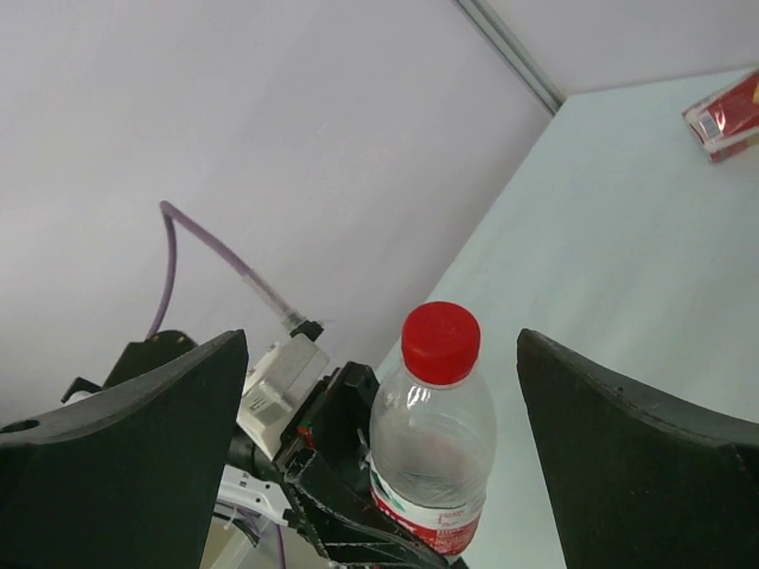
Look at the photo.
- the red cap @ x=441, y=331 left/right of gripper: right
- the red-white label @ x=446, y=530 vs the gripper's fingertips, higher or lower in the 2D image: lower
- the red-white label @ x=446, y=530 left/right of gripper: right
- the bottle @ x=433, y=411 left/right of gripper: right
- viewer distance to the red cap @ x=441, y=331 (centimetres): 18.9
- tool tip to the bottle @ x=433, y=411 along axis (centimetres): 1.1
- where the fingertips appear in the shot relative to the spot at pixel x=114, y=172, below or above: below
